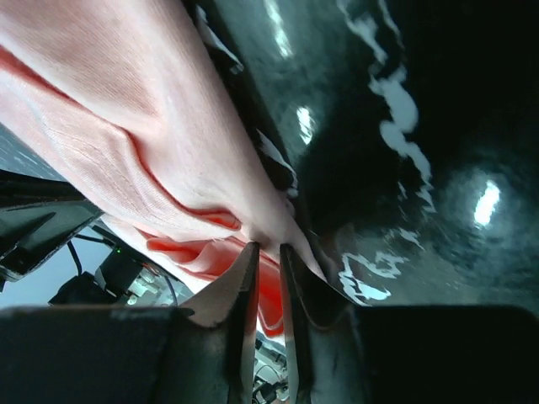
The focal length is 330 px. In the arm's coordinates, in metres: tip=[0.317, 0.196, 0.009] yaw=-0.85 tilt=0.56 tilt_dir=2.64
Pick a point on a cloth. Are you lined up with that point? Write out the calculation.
Cloth: pixel (113, 92)
Spot straight below the gripper: (268, 248)
Error right in the image: about -0.045 m
Error up in the image: about 0.074 m
Image right, in the arm's axes = (cos(yaw), sin(yaw)) = (cos(-0.85), sin(-0.85)) = (0.660, -0.751)
Image up, in the arm's axes = (-sin(yaw), cos(yaw)) = (0.751, 0.660)
Move = error right * image right + error up * image up = -0.045 * (0.660, -0.751) + 0.074 * (0.751, 0.660) = (0.026, 0.083) m
Target = tip + move = (0.317, 0.196) + (0.026, 0.083) = (0.343, 0.279) m
Distance to move = sqrt(0.026^2 + 0.083^2) = 0.087 m
Lined up (within 0.02 m)? 0.087 >= 0.02, so no
